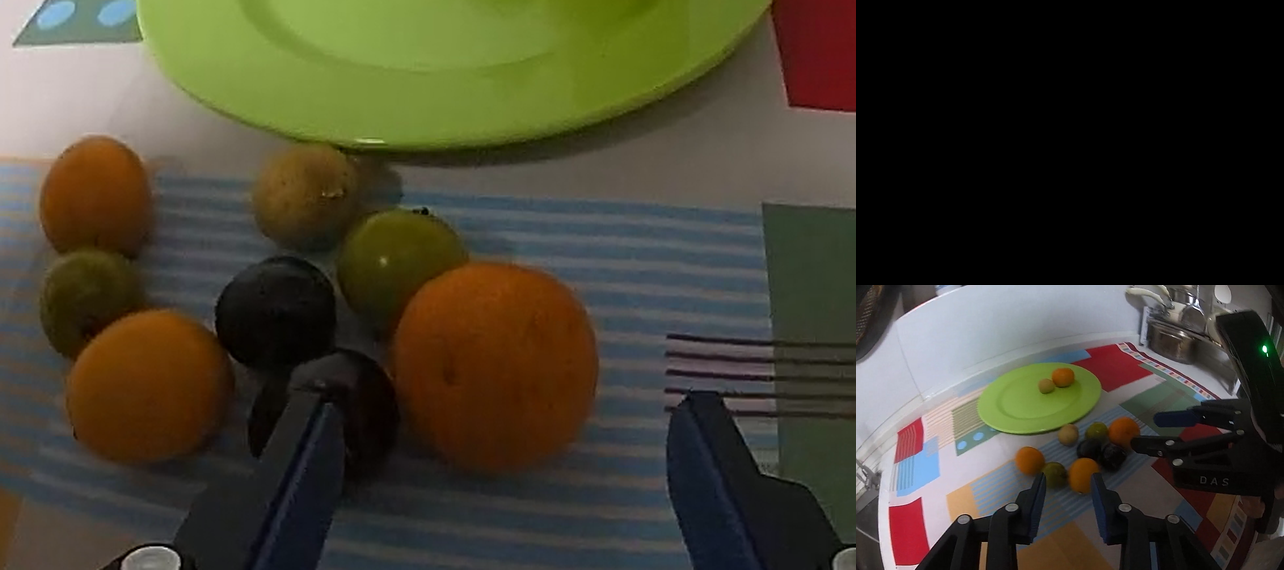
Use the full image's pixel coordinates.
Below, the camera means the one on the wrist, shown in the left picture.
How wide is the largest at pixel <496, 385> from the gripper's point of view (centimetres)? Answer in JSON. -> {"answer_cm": 3.9}
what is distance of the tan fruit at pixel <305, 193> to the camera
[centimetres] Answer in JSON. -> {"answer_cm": 18.5}
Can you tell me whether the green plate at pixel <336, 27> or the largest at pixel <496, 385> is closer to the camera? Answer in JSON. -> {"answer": "largest"}
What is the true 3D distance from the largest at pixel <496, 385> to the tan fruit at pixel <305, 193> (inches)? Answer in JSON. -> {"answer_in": 2.9}
